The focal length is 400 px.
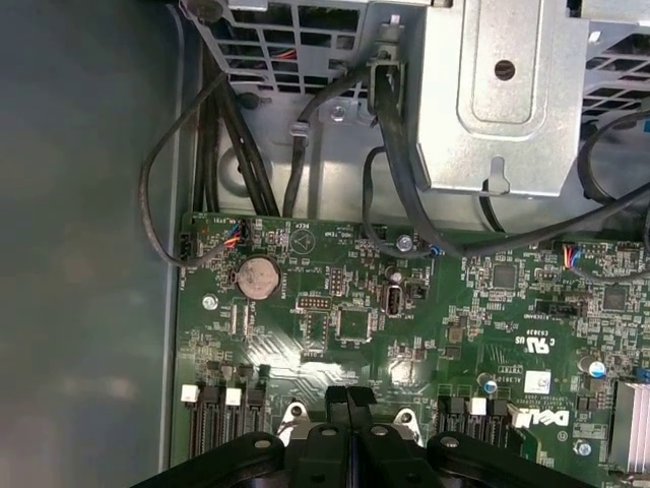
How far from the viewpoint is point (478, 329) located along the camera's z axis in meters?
0.21

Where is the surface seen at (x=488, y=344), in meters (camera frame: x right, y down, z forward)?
(0.085, 0.049, 0.206)

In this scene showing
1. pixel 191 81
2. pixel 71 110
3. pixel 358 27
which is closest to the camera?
pixel 71 110

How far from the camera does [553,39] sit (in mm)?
118

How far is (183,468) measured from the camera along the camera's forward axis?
0.09m

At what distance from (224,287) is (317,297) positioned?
0.154 feet

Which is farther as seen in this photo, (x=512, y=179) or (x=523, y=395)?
(x=523, y=395)

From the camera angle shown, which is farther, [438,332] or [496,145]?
[438,332]

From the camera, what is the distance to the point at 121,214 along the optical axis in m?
0.14

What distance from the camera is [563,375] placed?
208 mm

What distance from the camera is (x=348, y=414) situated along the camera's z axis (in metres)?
0.13

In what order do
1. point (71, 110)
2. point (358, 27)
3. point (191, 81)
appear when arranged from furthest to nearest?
point (191, 81), point (358, 27), point (71, 110)

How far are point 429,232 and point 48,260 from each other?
0.12 meters

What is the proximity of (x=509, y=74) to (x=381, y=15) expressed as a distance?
0.143 feet

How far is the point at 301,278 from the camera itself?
20.4 cm

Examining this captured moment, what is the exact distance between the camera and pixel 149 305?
17.7cm

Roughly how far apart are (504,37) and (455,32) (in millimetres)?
14

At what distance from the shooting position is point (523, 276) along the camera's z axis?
205 millimetres

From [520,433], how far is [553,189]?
12.7cm

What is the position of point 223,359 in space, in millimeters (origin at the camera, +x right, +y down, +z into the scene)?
(-51, 56, 205)

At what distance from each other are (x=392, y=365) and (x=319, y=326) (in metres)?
0.04

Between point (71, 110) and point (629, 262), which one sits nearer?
point (71, 110)

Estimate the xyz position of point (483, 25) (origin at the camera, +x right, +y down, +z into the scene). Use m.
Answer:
(0.047, -0.066, 0.117)
